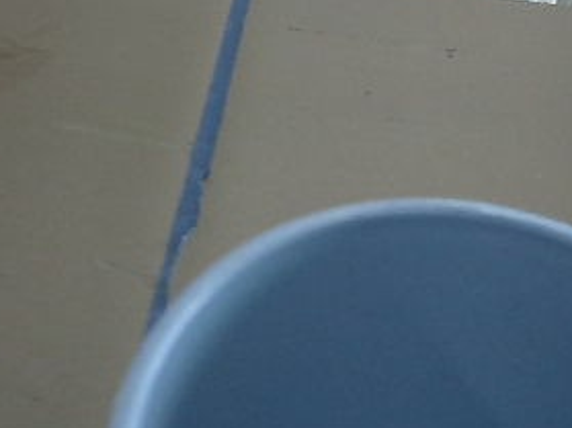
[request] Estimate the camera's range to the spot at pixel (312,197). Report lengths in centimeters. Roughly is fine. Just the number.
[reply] 42
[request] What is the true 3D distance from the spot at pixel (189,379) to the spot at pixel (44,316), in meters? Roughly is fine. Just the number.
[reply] 0.18
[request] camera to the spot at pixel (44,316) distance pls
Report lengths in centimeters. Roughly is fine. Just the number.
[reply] 35
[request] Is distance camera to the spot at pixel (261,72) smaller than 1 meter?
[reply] yes
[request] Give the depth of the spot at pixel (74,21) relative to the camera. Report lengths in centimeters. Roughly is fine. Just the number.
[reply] 51
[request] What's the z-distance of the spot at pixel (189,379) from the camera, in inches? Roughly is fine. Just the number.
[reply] 7
